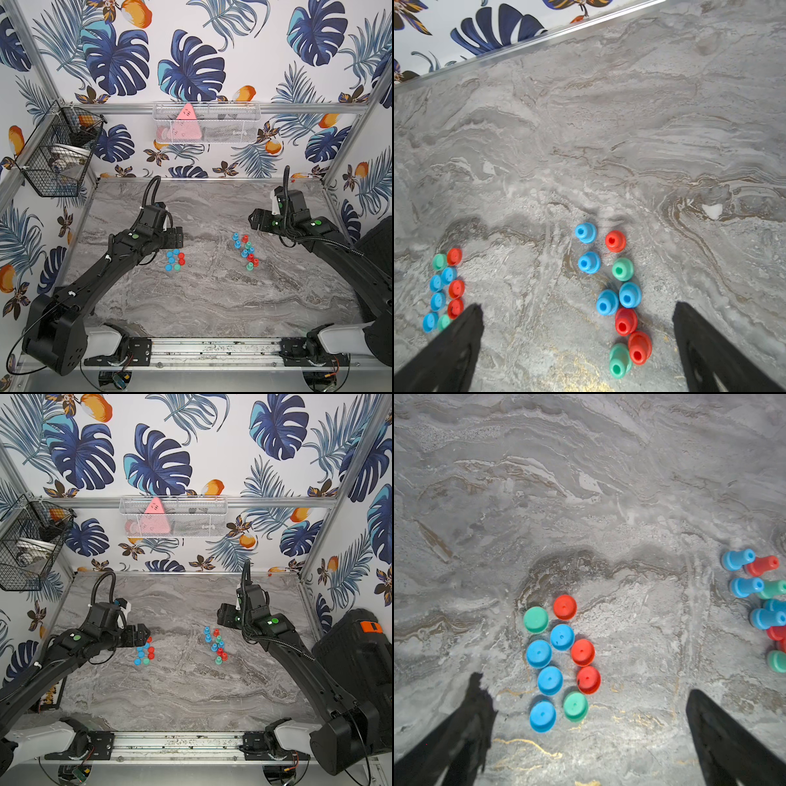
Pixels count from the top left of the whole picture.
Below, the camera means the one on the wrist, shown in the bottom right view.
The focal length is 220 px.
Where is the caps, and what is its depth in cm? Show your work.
Location: (550, 680)
Edge pixels: (537, 680), (563, 680)
Apparent span = 563 - 537 = 26 px
Actual span ≈ 2.6 cm
Distance from the camera = focal length * actual span / apparent span = 220 * 2.6 / 26 = 22.0 cm
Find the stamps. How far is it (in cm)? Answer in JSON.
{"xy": [768, 617], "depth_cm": 28.4}
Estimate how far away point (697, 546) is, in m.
0.306
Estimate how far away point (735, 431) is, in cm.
37.0
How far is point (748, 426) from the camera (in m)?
0.380
